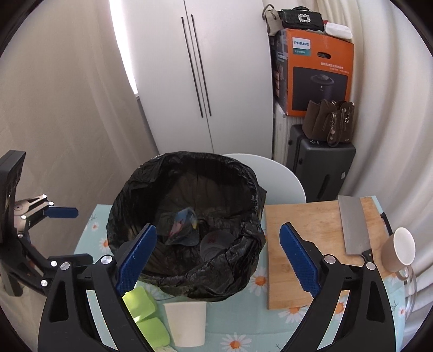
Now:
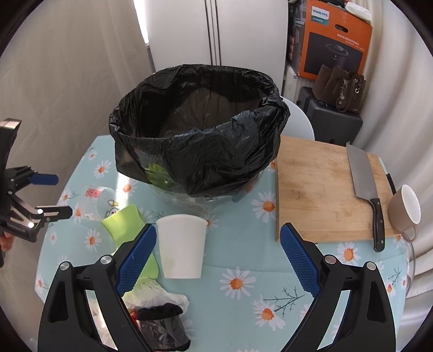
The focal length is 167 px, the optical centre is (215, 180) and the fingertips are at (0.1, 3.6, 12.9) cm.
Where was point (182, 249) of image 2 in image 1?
[187, 326]
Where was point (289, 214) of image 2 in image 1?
[279, 287]
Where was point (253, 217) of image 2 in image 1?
[247, 292]
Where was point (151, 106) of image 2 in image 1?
[142, 199]
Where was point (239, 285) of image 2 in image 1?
[237, 345]
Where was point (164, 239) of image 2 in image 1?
[172, 318]
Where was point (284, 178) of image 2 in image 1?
[274, 254]
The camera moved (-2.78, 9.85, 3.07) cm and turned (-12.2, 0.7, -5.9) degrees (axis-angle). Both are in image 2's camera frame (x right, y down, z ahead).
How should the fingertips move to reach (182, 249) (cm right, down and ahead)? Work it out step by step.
Same point in image 1: (187, 326)
Lens distortion: too large to triangulate
Depth ~ 20.7 cm
Right of the camera ~ -4.4 cm
Down from the camera ~ 9.2 cm
From the fingertips = (right, down, depth) - fingertips = (-4.4, 9.2, 20.7) - (0.1, 3.6, 12.9) = (-4.5, 5.6, 7.8) cm
Would the fingertips close on that exact spot? no
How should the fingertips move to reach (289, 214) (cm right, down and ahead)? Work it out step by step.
Same point in image 1: (279, 287)
Lens distortion: too large to triangulate
Depth ~ 26.2 cm
Right of the camera ~ 12.7 cm
Down from the camera ~ 6.0 cm
From the fingertips = (right, down, depth) - fingertips = (12.7, 6.0, 26.2) - (0.1, 3.6, 12.9) = (12.6, 2.4, 13.3) cm
Would the fingertips close on that exact spot? no
